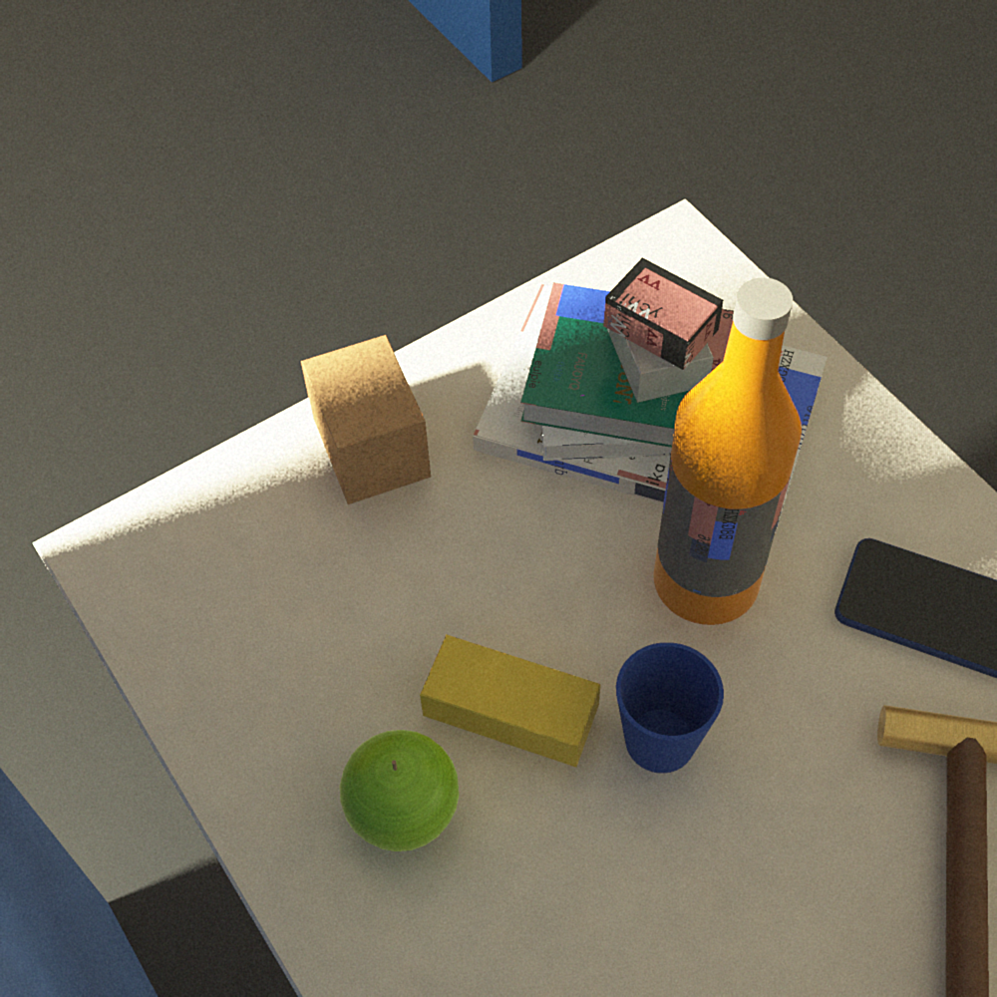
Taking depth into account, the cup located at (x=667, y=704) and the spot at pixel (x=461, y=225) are 131cm apart.
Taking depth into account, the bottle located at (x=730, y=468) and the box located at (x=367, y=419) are 29cm apart.
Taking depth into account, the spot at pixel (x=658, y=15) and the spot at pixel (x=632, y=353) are 156cm apart.
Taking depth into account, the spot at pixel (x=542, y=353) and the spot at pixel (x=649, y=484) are 13cm apart.
